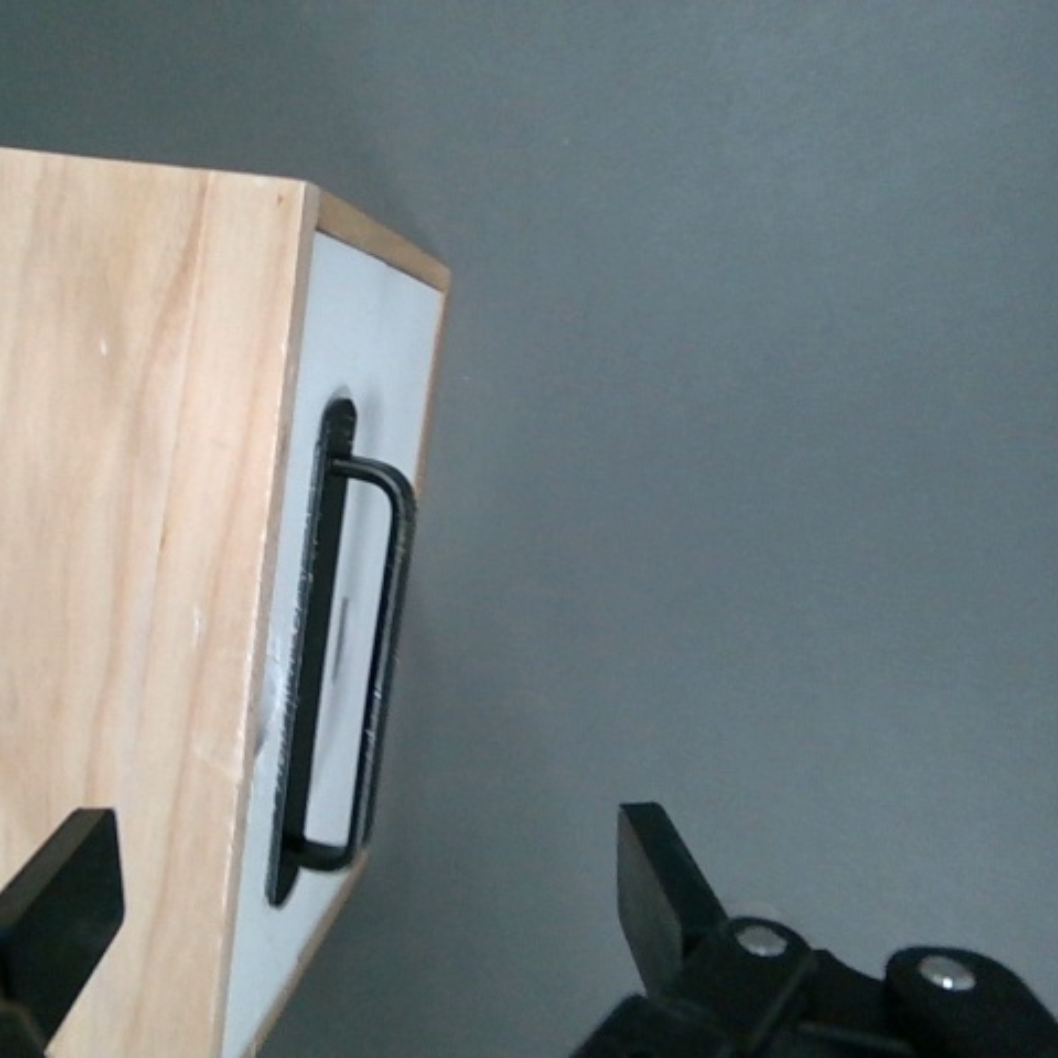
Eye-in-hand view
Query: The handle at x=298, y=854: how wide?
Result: Approx. 4 centimetres
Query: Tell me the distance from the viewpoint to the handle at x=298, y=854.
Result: Approx. 34 centimetres
